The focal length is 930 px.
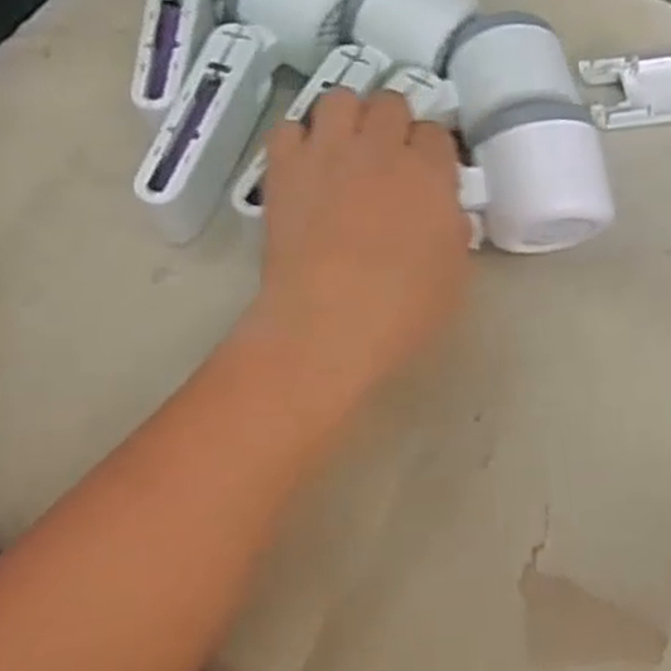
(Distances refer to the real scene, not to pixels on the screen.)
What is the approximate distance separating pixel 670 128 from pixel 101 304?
287mm

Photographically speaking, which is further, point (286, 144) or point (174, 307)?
point (174, 307)

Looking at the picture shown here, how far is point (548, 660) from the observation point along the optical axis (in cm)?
35.5

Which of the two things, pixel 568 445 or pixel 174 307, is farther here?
pixel 174 307

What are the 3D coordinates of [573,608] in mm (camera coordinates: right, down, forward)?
(93, 106, 361)

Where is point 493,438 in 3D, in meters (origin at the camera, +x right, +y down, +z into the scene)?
(0.068, 0.043, 0.391)

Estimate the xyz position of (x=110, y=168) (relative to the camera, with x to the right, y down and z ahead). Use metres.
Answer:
(-0.107, -0.083, 0.472)

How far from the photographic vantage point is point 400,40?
1.461ft

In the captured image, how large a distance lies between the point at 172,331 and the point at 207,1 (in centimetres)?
17.2

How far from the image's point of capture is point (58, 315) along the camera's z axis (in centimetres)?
44.0

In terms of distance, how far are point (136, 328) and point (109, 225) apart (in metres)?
0.059

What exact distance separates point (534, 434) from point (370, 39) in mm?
207

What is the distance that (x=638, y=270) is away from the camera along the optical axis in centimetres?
42.6

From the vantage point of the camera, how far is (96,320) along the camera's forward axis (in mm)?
436

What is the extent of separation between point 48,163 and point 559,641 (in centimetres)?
32.4

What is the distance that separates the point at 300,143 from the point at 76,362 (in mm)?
142

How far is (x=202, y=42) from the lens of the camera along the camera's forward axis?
1.496 feet

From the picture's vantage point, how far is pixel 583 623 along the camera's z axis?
359 millimetres

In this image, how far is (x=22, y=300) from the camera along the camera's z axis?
1.467 ft

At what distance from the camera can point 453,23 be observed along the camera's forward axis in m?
0.443
